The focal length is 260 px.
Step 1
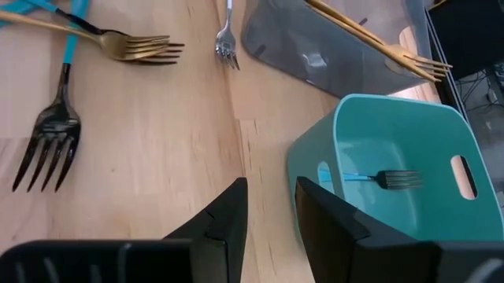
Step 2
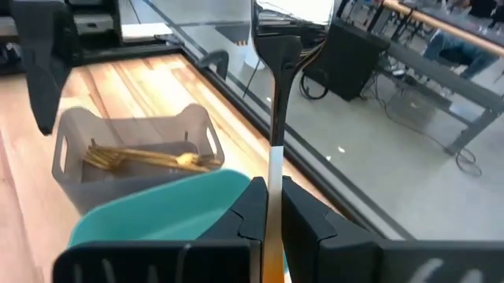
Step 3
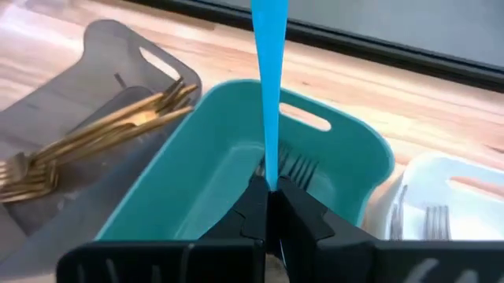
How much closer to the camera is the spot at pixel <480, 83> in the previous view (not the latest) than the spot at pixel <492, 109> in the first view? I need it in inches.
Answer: 14.9 inches.
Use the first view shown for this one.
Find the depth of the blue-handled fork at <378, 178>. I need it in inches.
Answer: 11.6 inches.
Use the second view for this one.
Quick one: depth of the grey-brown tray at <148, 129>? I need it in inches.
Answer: 16.5 inches.
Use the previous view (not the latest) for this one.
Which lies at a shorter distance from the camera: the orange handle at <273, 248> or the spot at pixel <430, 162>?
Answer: The orange handle at <273, 248>.
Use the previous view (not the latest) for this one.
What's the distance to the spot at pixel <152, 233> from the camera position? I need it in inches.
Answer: 13.0 inches.
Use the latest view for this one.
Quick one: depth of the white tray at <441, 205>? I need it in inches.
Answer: 8.5 inches.
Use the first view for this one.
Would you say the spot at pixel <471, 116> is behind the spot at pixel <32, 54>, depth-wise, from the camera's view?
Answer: Yes.
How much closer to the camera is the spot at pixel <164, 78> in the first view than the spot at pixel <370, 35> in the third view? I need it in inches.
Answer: 4.8 inches.
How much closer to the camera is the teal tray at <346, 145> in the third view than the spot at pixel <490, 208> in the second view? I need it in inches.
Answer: 64.7 inches.
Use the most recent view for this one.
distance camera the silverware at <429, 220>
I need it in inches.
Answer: 8.8 inches.
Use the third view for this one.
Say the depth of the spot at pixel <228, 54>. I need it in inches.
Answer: 13.1 inches.
